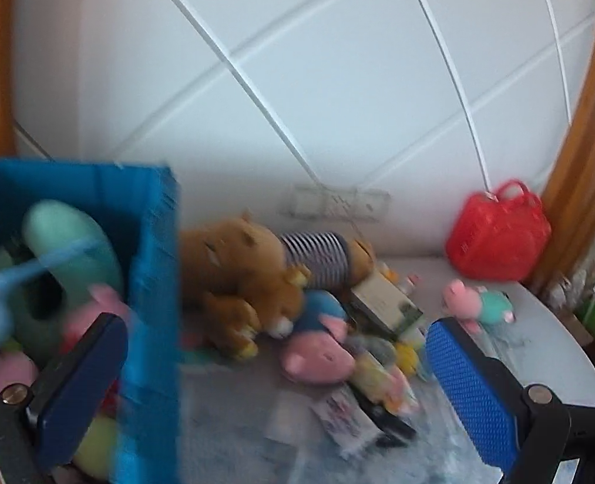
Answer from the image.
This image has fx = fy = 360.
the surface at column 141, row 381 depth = 9 inches
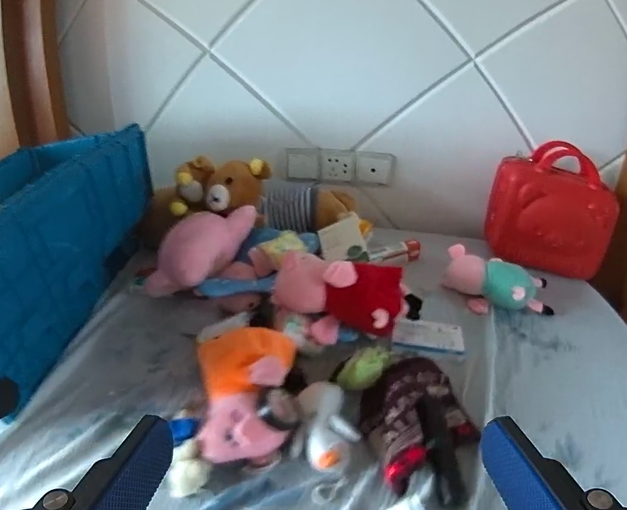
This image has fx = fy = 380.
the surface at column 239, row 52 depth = 31 inches
